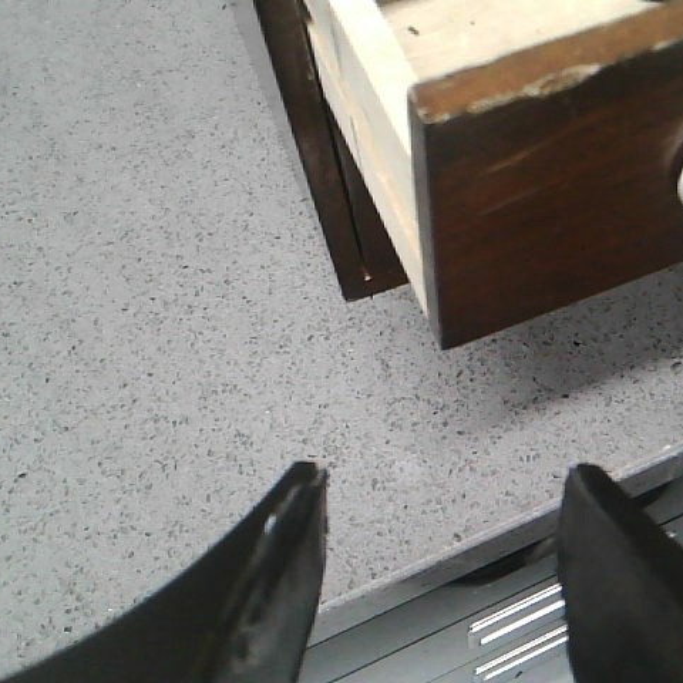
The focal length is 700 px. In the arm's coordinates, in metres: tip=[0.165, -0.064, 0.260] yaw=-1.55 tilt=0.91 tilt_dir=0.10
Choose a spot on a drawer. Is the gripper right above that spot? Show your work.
Drawer: at (520, 134)
Spot straight below the gripper: (468, 635)
Gap right in the image ≈ 0.014 m
Gap up in the image ≈ 0.056 m
Image right, in the arm's axes = (cos(yaw), sin(yaw)) = (cos(-1.55), sin(-1.55)) = (0.021, -1.000)
Image up, in the arm's axes = (-sin(yaw), cos(yaw)) = (1.000, 0.021)
Move = gap right * image right + gap up * image up = 0.014 * (0.021, -1.000) + 0.056 * (1.000, 0.021) = (0.056, -0.013) m
Target = tip + move = (0.165, -0.064) + (0.056, -0.013) = (0.221, -0.077) m
Length of the move = sqrt(0.056^2 + (-0.013)^2) = 0.057 m
Lined up (within 0.02 m)? 0.057 >= 0.02, so no
